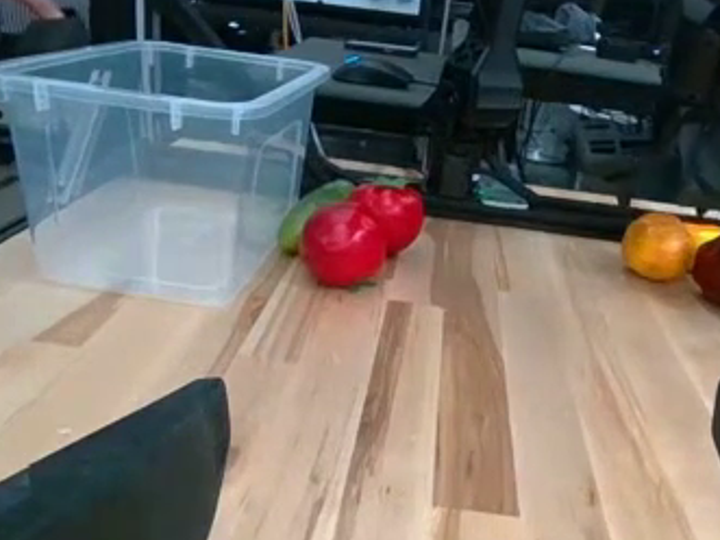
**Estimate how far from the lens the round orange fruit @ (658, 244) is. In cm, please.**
It's 64.4 cm away.

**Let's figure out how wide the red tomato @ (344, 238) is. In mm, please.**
I'd estimate 66 mm.

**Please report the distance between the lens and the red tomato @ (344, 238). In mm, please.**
Roughly 539 mm from the viewpoint.

